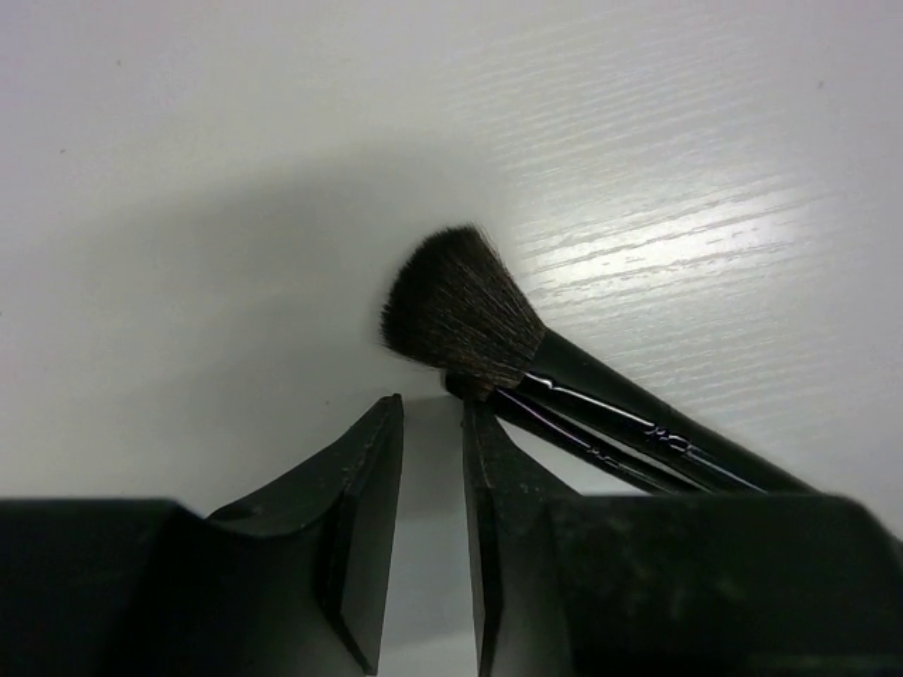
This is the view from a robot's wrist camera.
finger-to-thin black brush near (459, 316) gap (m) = 0.03
